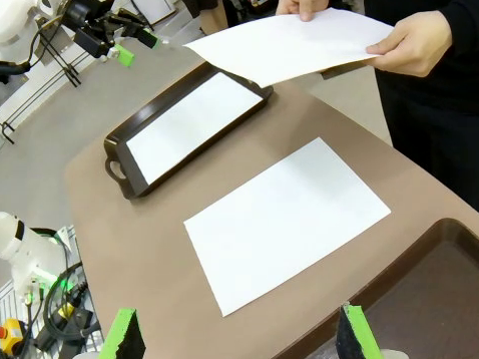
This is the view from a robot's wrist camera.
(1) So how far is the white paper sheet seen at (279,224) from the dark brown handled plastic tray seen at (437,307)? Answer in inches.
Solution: It comes to 11 inches.
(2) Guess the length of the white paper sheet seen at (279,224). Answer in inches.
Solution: 12 inches end to end.
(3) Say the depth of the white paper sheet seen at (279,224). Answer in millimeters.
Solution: Around 580 millimeters.
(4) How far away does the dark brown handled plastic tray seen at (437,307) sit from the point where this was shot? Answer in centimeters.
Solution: Depth: 40 centimeters.
